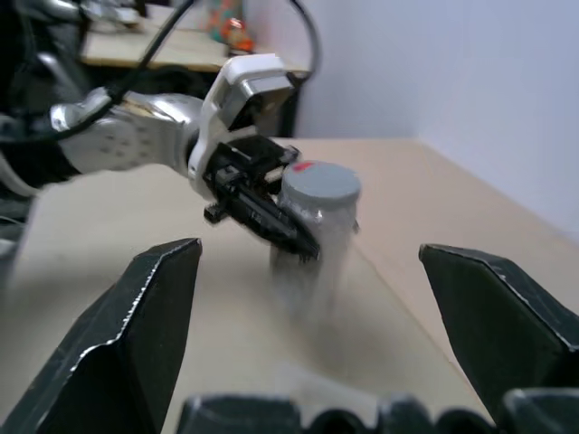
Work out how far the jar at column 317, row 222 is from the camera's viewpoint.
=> It's roughly 23.1 cm from the lens.
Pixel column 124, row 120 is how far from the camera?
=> The depth is 27.9 cm.
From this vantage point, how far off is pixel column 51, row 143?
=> Pixel column 51, row 143 sits about 27.6 cm away.
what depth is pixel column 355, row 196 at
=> Looks like 23.2 cm.
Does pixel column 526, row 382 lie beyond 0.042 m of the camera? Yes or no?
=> yes
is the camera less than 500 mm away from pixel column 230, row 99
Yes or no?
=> yes
